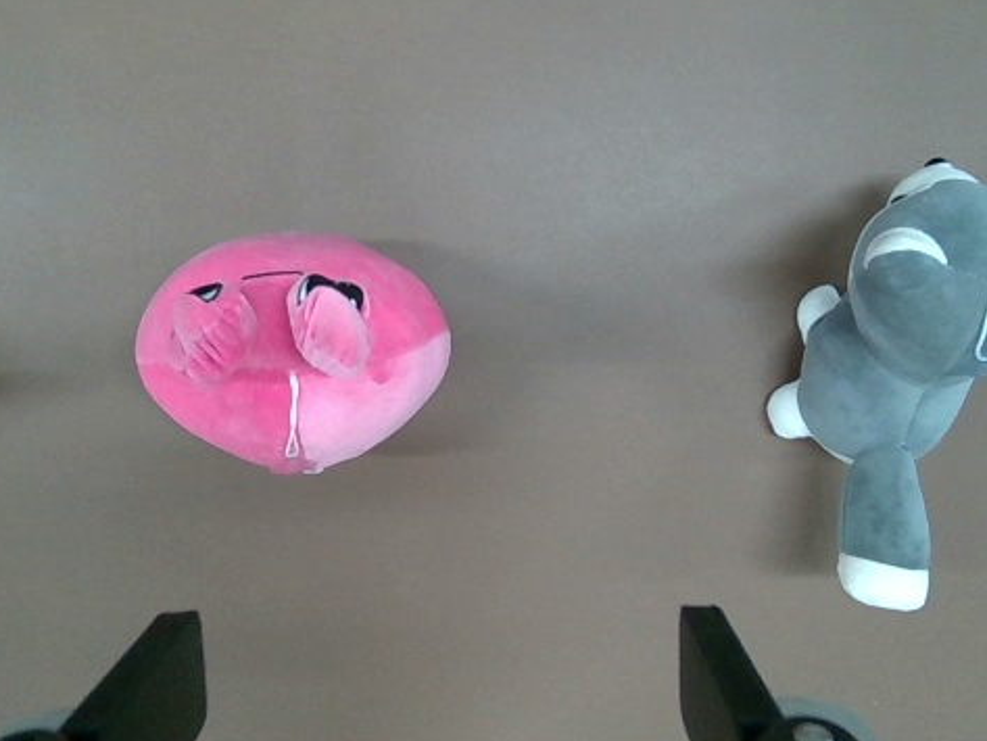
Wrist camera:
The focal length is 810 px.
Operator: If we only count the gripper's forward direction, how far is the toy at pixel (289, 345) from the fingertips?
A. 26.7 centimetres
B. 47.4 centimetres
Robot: A.
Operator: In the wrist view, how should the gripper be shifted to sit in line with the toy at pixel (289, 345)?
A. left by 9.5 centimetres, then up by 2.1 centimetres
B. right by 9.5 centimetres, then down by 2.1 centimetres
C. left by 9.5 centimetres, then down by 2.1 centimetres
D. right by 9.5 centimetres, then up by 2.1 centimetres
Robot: A.
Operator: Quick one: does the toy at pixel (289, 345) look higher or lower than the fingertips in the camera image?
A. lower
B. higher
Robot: B.
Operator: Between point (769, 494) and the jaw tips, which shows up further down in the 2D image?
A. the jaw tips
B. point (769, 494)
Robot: A.
